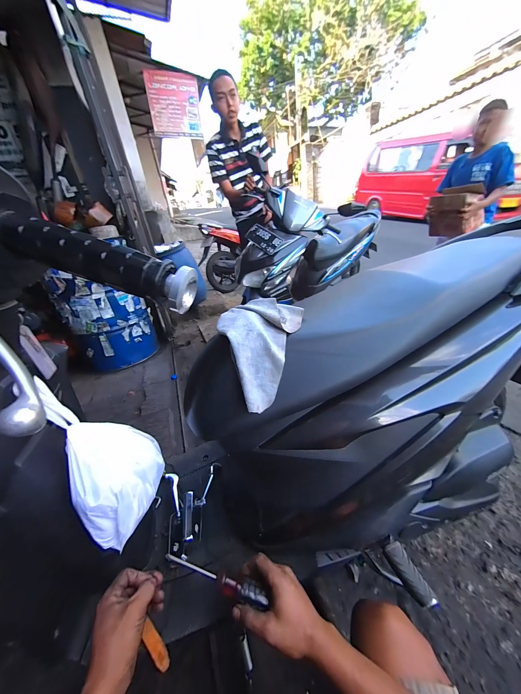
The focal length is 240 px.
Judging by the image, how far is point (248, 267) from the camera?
57.28 inches

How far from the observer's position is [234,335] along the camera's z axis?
369 millimetres

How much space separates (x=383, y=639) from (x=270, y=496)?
0.961ft

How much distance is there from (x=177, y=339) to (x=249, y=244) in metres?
1.130

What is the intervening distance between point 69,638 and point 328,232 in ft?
5.678

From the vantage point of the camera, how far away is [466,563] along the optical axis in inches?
27.06

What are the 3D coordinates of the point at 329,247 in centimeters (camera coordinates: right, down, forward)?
(50.2, -71.9, 174.8)

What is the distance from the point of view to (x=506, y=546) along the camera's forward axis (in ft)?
2.356

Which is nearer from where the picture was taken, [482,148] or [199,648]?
[199,648]

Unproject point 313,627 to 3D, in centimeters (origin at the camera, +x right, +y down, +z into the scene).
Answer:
(7.2, 38.7, 33.2)

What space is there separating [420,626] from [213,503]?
0.588 m

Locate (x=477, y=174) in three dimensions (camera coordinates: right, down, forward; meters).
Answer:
(1.349, -1.076, 1.503)

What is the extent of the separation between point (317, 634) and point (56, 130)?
2.500m

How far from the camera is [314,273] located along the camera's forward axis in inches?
70.74

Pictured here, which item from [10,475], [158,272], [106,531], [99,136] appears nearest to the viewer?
[158,272]

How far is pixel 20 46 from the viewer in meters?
1.297

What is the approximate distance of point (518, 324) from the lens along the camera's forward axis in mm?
369

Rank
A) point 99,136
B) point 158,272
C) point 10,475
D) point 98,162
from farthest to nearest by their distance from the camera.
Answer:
1. point 98,162
2. point 99,136
3. point 10,475
4. point 158,272

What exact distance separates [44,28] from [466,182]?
2.576 metres

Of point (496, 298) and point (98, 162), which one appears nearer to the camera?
point (496, 298)

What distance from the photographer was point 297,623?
13.10 inches

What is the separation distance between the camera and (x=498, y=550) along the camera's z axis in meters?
0.709

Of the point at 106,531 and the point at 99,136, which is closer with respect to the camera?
the point at 106,531
